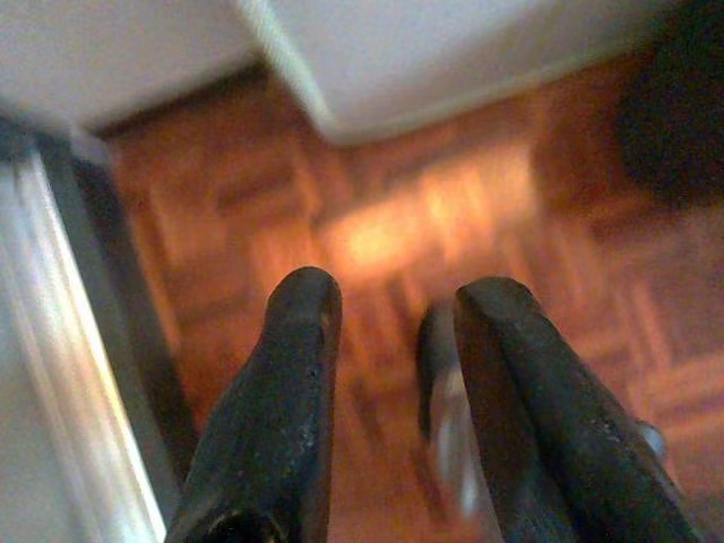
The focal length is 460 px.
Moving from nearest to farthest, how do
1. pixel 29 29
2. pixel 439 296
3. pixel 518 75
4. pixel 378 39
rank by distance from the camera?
pixel 378 39
pixel 29 29
pixel 518 75
pixel 439 296

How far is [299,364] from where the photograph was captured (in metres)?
0.07

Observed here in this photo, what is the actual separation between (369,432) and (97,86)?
569 mm

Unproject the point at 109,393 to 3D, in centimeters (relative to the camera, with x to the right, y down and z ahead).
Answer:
(-32.0, 15.6, 56.7)

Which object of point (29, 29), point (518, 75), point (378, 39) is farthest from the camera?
point (518, 75)

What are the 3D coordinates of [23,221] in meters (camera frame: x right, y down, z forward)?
(-0.441, -0.060, 0.585)

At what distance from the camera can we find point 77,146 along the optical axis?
0.66 meters

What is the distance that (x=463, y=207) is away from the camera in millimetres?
638

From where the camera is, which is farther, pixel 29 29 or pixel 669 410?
pixel 669 410

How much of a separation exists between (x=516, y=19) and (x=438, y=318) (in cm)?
36.7

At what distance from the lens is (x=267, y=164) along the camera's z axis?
66.3 centimetres

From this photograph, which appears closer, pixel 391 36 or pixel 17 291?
pixel 391 36

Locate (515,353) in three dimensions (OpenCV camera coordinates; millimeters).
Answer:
(23, 13, 70)

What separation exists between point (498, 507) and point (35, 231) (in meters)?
0.68

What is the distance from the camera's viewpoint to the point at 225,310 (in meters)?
0.68

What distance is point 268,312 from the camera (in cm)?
8.2

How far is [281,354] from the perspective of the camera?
67 mm

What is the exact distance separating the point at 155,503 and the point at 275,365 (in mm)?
624

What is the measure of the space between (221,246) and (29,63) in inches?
11.85

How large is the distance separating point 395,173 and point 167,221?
346 mm

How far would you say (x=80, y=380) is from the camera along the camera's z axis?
0.57m

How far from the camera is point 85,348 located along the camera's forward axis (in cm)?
56.8
